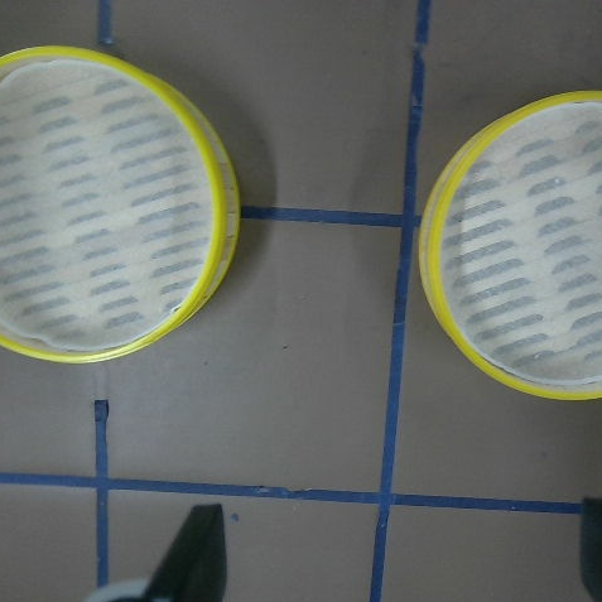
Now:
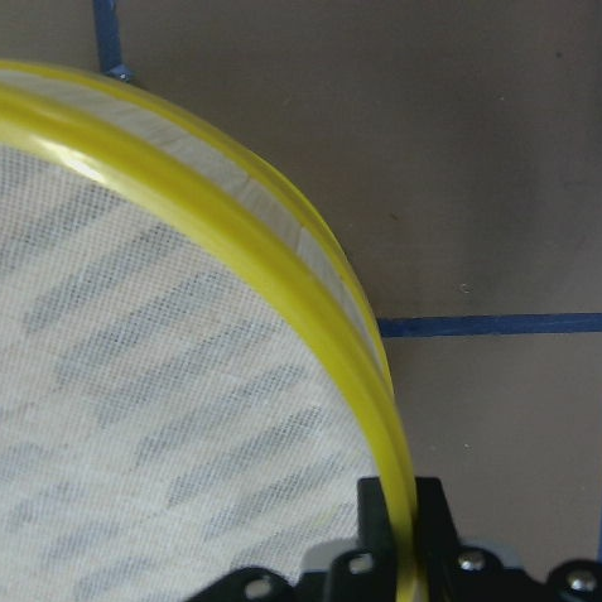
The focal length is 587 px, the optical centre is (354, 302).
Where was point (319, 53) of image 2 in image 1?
[224, 39]
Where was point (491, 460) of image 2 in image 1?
[318, 308]
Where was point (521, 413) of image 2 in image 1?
[338, 277]
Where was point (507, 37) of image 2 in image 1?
[333, 39]
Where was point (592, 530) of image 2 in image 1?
[385, 367]
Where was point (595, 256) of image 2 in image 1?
[385, 177]
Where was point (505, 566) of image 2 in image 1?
on the gripper
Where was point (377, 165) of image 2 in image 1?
[254, 108]
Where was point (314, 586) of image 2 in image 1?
on the gripper
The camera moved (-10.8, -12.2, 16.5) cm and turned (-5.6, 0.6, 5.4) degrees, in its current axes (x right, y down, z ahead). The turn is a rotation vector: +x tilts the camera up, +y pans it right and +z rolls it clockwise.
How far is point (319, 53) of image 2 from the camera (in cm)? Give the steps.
Match in image 1: (224, 39)
Lens distortion: small
Corrected for the turn = (224, 39) rotated by (5.6, -0.6, -5.4) degrees = (183, -19)
Parallax in x = 183 - 319 = -136 px
Pixels from centre = 183 - 354 = -171 px
Depth = (focal length * move right - pixels from centre * move ahead) / parallax = (587 * (-10.8) - (-171) * 16.5) / (-136) = (-6339.6 - (-2821.5)) / (-136) = -3518.1 / (-136) = 25.9 cm
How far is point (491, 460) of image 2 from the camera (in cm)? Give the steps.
Match in image 1: (318, 308)
Lens distortion: small
Corrected for the turn = (318, 308) rotated by (5.6, -0.6, -5.4) degrees = (310, 254)
Parallax in y = 254 - 460 = -206 px
Pixels from centre = 254 - 302 = -48 px
Depth = (focal length * move down - pixels from centre * move ahead) / parallax = (587 * (-12.2) - (-48) * 16.5) / (-206) = (-7161.4 - (-792)) / (-206) = -6369.4 / (-206) = 30.9 cm
